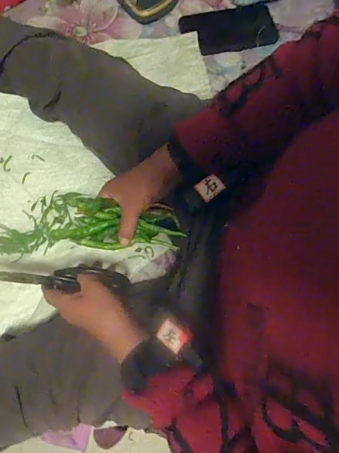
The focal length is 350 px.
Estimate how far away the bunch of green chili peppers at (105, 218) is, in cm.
41.8
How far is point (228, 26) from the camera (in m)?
0.603
